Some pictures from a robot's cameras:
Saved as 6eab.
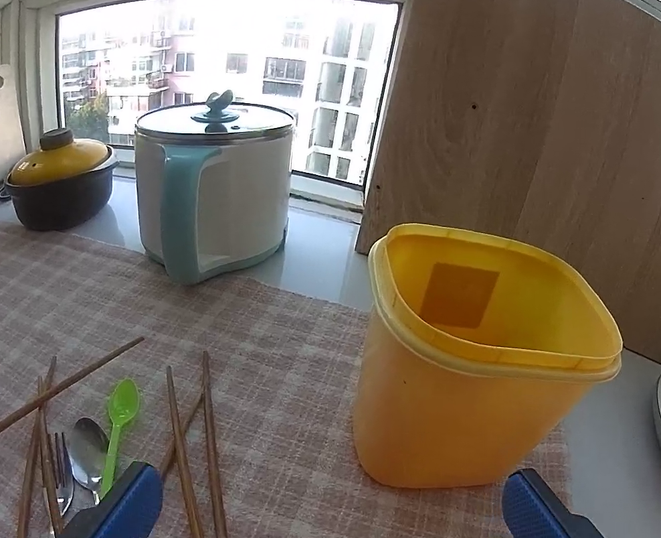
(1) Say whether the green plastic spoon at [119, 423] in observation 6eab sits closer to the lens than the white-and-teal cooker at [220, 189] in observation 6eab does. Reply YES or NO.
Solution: YES
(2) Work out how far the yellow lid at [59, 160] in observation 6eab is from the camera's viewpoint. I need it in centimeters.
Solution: The depth is 43.7 cm.
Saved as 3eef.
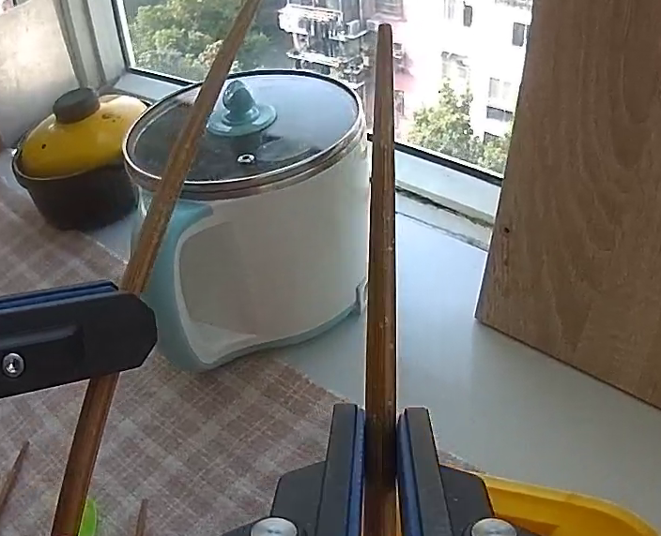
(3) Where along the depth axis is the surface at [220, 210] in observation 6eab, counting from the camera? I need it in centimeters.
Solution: About 37.1 cm.
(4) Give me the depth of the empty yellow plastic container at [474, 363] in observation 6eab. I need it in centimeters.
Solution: 16.0 cm or so.
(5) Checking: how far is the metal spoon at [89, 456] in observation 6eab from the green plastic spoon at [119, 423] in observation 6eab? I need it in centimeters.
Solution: About 3.4 cm.
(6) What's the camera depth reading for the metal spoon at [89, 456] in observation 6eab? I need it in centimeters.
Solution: The camera is 21.8 cm from the metal spoon at [89, 456] in observation 6eab.
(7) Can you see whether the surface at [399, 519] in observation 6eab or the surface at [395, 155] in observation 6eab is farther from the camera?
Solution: The surface at [395, 155] in observation 6eab is further.
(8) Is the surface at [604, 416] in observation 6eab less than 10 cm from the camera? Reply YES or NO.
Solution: NO
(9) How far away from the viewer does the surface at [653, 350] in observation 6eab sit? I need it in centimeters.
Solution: About 42.4 cm from the camera.
